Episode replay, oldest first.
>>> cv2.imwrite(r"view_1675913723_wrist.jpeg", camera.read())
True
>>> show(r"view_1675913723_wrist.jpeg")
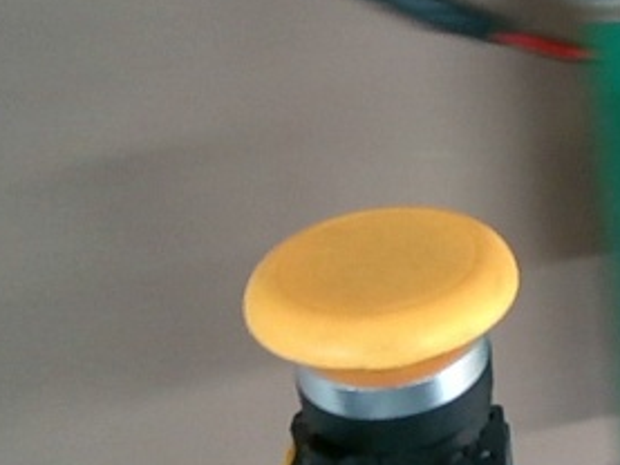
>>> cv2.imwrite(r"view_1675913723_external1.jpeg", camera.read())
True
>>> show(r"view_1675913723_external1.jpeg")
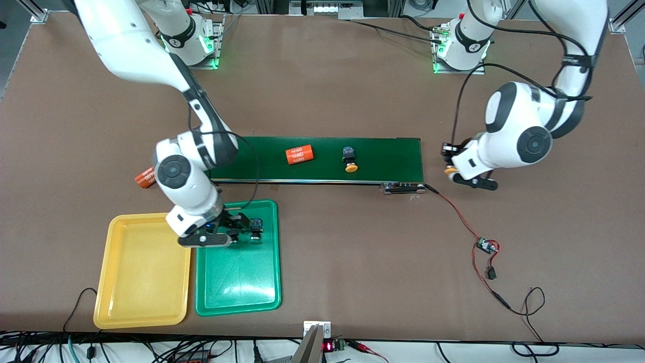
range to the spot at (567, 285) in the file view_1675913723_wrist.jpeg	29.5 centimeters
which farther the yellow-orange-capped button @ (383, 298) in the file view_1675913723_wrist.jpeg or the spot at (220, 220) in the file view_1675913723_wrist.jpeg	The spot at (220, 220) in the file view_1675913723_wrist.jpeg
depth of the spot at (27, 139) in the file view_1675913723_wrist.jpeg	27.6 centimeters
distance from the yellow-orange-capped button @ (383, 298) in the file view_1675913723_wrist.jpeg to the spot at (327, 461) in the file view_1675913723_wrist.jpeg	2.9 centimeters
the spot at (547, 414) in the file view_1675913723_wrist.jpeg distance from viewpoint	32.1 centimeters
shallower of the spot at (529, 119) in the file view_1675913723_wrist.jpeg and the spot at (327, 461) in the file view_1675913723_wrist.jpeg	The spot at (327, 461) in the file view_1675913723_wrist.jpeg
